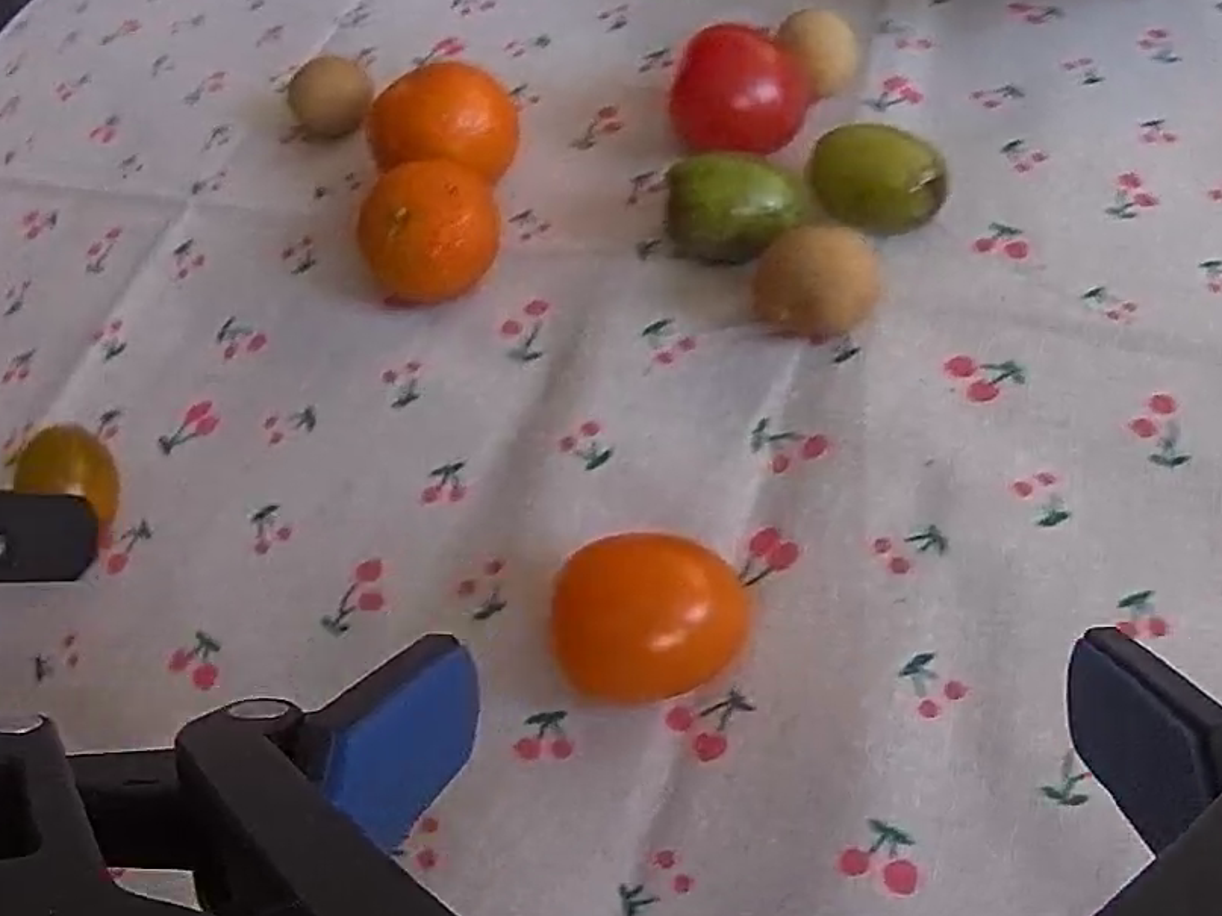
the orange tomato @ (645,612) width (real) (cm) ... 4
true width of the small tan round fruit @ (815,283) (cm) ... 3
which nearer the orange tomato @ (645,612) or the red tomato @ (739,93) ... orange tomato
